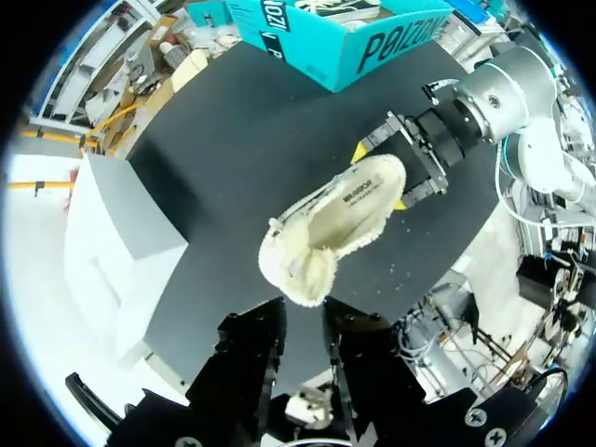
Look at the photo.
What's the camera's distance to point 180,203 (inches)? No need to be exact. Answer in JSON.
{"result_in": 13}
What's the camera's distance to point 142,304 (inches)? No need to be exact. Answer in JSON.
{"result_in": 11}
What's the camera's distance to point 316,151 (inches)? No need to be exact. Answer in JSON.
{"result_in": 12}
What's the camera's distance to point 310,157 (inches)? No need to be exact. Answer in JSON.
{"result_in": 12}
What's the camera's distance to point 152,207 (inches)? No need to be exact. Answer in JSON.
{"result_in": 12}
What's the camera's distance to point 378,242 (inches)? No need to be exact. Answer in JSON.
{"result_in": 12}
